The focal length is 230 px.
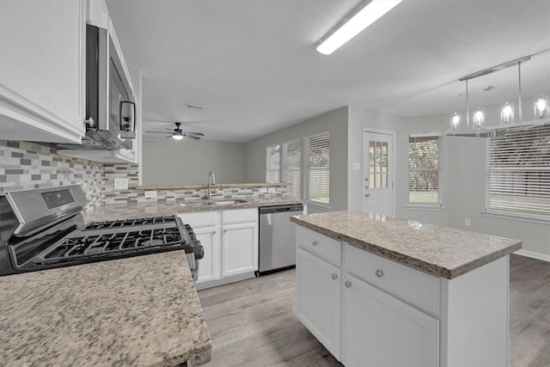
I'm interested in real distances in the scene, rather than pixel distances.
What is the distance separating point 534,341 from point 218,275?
8.53 feet

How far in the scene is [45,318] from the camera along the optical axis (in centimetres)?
53

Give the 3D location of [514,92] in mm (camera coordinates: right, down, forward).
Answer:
(3280, -1248, 3176)

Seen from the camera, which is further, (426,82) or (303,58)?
(426,82)

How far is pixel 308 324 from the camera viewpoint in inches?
63.5

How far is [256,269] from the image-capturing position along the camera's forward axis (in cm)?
269

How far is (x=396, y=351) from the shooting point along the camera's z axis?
1.03m

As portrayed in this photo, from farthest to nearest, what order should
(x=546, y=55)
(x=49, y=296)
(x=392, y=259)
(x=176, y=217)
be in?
(x=546, y=55) > (x=176, y=217) > (x=392, y=259) > (x=49, y=296)

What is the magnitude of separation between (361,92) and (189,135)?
3.57 meters

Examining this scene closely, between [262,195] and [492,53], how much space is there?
9.44 ft

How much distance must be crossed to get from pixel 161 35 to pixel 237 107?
2128 millimetres

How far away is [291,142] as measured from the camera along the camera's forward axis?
213 inches

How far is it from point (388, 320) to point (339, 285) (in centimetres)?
30

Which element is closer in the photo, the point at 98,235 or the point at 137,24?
the point at 98,235

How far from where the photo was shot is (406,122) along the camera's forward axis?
450 centimetres

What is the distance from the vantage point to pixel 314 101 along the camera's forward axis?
3629 mm

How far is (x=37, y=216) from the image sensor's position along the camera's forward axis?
1002 mm

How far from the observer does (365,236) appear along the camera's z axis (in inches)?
47.8

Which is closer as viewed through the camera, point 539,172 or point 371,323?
point 371,323

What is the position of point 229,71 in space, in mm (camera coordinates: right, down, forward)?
(-507, -1255, 2604)

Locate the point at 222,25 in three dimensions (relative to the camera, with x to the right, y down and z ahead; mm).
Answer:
(-407, -1219, 1786)

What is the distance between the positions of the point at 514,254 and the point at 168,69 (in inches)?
214

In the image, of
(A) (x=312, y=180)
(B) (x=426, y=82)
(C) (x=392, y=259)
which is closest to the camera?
(C) (x=392, y=259)
